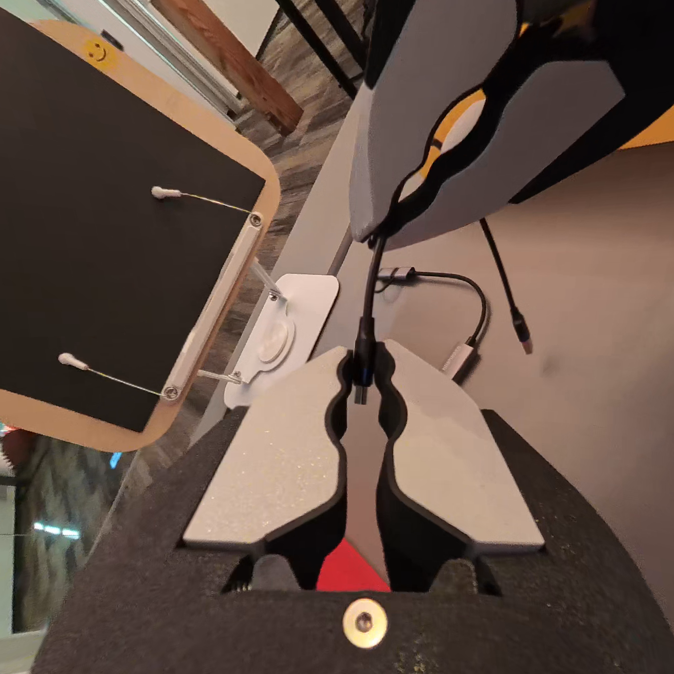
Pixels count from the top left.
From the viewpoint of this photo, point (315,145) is 260.0 centimetres away.
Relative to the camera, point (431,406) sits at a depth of 9.2 centimetres.
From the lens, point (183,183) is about 38.0 centimetres away.
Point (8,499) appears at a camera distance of 464.0 centimetres.
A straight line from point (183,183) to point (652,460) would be 44.2 centimetres long.
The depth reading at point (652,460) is 19.0 centimetres.
